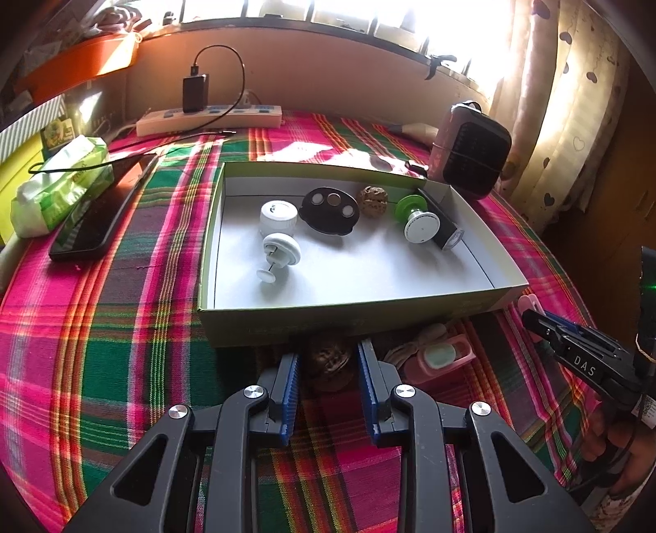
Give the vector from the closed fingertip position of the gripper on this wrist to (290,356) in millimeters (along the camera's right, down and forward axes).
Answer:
(-15, -3, -31)

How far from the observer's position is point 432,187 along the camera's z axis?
0.246 m

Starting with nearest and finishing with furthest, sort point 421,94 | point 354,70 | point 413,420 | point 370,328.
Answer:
point 413,420
point 370,328
point 354,70
point 421,94

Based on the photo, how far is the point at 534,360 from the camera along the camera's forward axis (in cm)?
16.2

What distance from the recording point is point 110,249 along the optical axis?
142mm

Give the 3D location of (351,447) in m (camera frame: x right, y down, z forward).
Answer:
(0.012, 0.083, 0.104)

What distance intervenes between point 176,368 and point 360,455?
0.341 feet

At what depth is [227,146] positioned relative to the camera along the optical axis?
0.277 m

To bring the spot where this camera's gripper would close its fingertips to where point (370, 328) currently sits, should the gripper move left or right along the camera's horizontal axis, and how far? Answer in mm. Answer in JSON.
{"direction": "right", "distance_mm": 24}

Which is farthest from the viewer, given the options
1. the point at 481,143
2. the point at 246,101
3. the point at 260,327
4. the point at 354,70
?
the point at 354,70

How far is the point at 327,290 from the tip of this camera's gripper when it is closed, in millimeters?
41

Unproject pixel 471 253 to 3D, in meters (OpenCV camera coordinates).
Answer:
(0.149, -0.026, 0.231)

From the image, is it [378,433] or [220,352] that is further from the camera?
[220,352]

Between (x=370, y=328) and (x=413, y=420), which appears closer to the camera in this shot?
(x=413, y=420)

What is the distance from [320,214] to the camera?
19.1 cm

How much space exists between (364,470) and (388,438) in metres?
0.056

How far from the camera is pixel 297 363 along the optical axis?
3.91 inches

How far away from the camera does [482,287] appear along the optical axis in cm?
20.0

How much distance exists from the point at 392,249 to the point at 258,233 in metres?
0.107

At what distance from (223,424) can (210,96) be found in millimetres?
579

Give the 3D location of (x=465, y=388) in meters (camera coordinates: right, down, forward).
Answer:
(0.090, 0.072, 0.136)

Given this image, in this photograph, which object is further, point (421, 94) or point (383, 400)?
point (421, 94)

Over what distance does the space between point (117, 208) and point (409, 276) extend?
10.04 inches

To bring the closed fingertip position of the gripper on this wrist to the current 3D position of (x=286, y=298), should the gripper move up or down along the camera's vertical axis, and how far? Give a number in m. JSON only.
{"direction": "up", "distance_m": 0.023}

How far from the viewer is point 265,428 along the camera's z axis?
0.065 metres

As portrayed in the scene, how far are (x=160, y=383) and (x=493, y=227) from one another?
396 mm

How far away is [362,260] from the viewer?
0.186m
